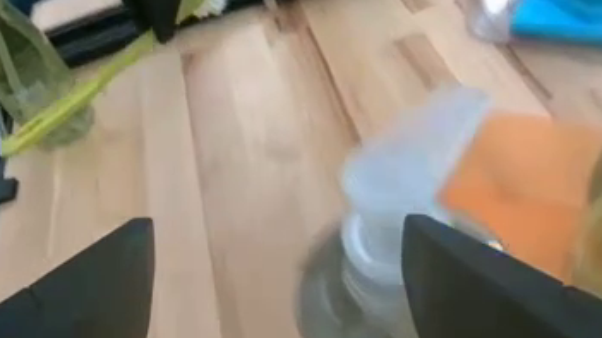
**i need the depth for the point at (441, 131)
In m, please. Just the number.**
0.126

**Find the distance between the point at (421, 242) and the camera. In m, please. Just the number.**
0.103

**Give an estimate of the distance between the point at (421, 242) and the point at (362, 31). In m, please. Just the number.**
0.469

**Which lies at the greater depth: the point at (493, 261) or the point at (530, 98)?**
point at (530, 98)

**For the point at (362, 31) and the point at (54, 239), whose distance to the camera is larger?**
point at (362, 31)

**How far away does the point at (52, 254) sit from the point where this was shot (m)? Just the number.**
0.445

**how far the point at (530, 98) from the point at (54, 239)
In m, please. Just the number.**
0.405

